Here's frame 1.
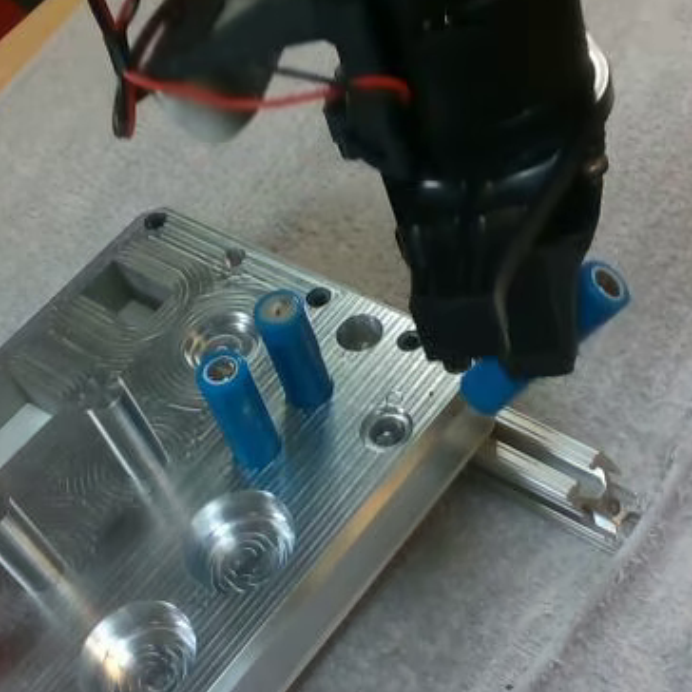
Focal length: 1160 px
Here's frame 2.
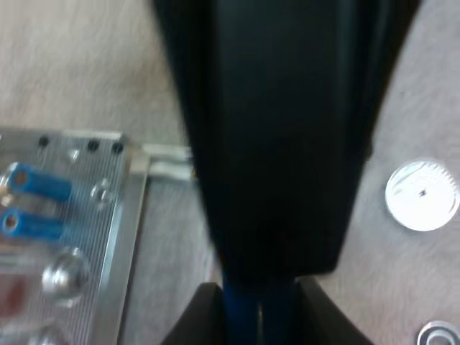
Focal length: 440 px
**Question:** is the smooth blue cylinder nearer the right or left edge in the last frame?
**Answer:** Left.

